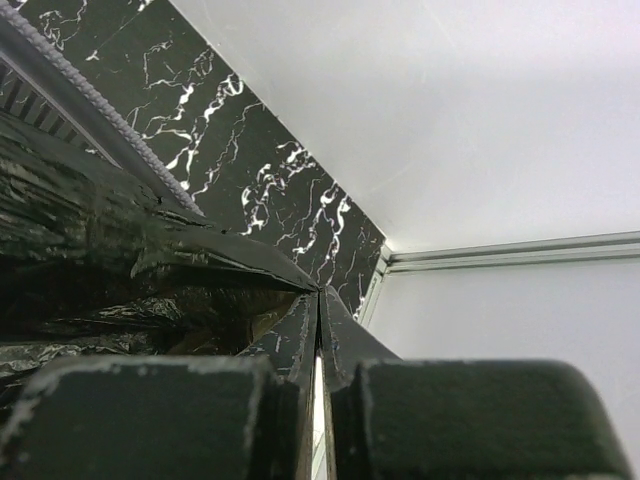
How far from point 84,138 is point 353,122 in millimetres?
430

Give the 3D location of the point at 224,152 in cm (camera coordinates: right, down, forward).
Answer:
(-13.0, -12.0, 51.0)

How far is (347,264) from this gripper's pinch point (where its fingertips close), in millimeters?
510

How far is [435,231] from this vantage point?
0.672 metres

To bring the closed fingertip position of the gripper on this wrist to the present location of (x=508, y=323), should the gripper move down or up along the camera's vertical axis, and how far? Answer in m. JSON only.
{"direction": "down", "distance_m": 0.096}

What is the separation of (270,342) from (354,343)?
1.9cm

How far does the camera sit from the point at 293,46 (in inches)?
18.52

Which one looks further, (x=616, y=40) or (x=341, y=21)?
(x=341, y=21)

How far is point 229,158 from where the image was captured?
516 mm

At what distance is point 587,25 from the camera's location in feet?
1.119

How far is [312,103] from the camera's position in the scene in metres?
0.534

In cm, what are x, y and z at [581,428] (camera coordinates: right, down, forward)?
(2.1, 1.5, 3.1)

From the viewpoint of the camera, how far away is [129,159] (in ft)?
0.480

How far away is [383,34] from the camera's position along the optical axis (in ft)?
1.368

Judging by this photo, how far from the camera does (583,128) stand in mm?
419

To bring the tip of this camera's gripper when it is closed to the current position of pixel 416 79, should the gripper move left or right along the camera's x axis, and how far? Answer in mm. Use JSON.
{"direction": "right", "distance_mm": 108}

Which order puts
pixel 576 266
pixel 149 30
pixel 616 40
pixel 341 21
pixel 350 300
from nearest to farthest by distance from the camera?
pixel 616 40
pixel 341 21
pixel 149 30
pixel 576 266
pixel 350 300

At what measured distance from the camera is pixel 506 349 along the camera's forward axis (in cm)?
54.8

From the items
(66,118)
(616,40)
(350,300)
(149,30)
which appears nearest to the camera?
(66,118)

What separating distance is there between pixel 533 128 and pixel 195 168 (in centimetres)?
40.0

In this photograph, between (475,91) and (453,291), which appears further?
(453,291)

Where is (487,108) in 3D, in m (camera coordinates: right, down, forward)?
(0.186, -0.155, 0.443)

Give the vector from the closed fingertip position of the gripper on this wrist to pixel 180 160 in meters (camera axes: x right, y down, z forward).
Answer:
(-0.170, -0.119, 0.317)

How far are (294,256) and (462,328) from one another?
0.286m

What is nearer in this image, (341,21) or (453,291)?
(341,21)

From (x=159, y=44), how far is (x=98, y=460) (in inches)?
20.95

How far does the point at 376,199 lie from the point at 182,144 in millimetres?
322
